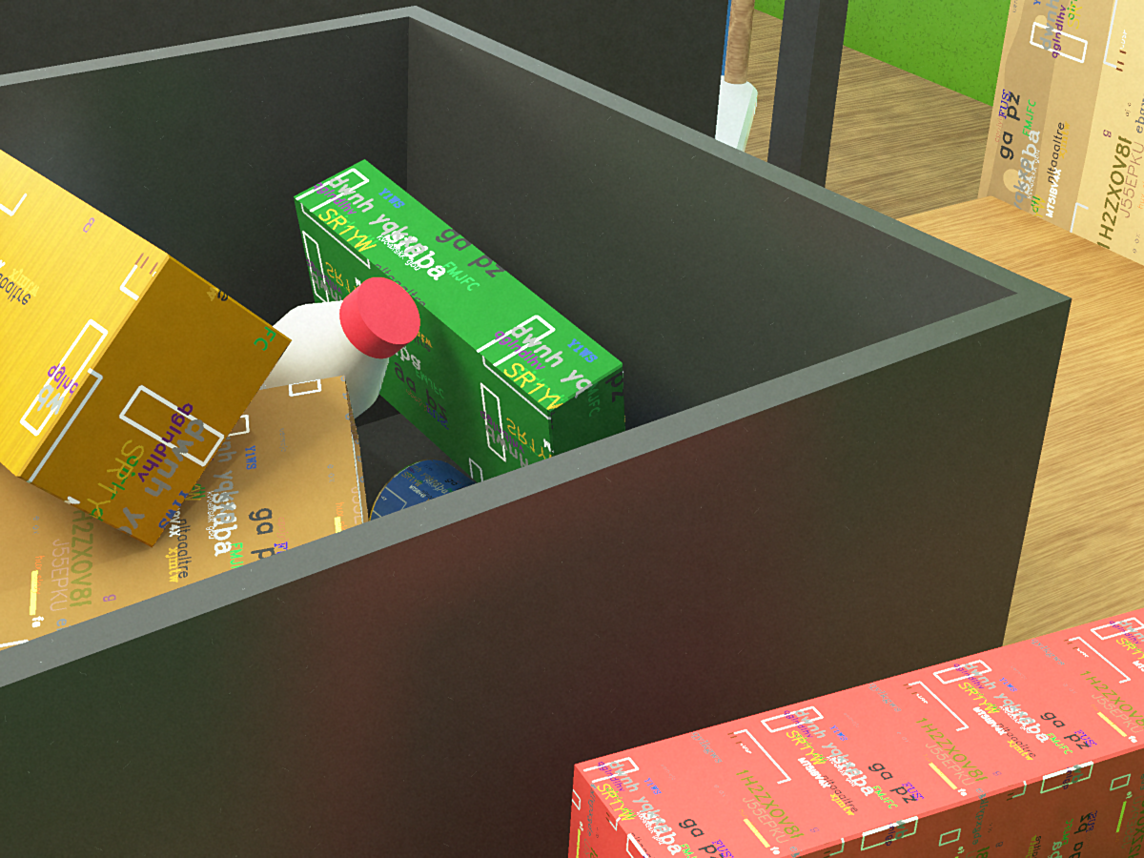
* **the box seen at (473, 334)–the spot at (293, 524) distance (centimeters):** 13
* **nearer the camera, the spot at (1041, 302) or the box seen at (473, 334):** spot at (1041, 302)
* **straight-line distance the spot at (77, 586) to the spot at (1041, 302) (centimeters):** 35
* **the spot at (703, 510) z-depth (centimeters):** 57
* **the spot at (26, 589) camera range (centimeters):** 66
